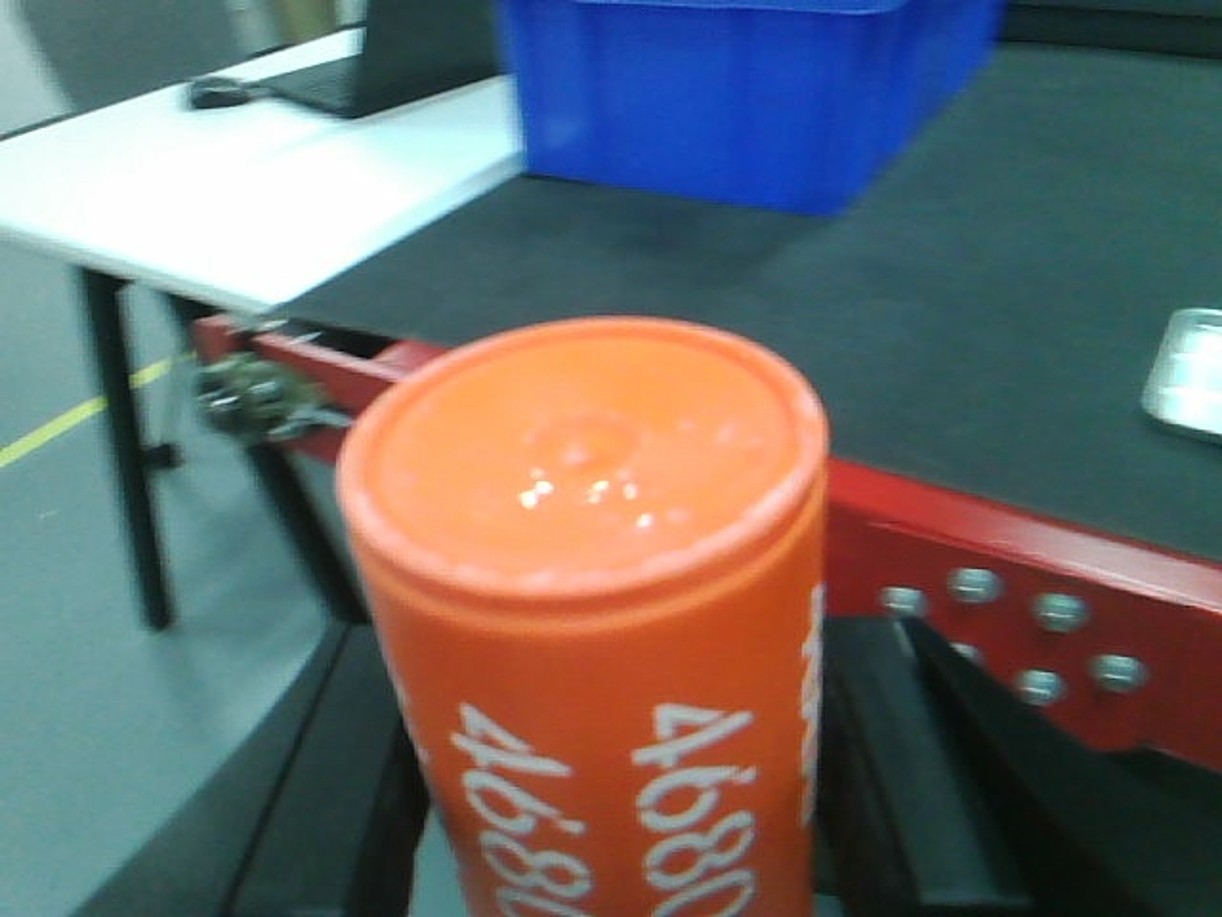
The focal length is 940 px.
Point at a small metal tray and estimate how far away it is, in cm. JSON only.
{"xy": [1188, 373], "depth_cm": 56.5}
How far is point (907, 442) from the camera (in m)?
0.547
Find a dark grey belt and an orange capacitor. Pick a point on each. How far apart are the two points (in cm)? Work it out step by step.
Dark grey belt: at (841, 287), depth ≈ 69.7 cm
Orange capacitor: at (602, 612), depth ≈ 7.5 cm
Difference across the image ≈ 20.5 cm
Depth difference = 69.7 − 7.5 = 62.2 cm
Straight-line distance = √(difference across the image² + depth difference²) = √(20.5² + 62.2²) = 65.5 cm
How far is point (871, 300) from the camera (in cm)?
67.7
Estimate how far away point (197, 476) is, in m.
2.217
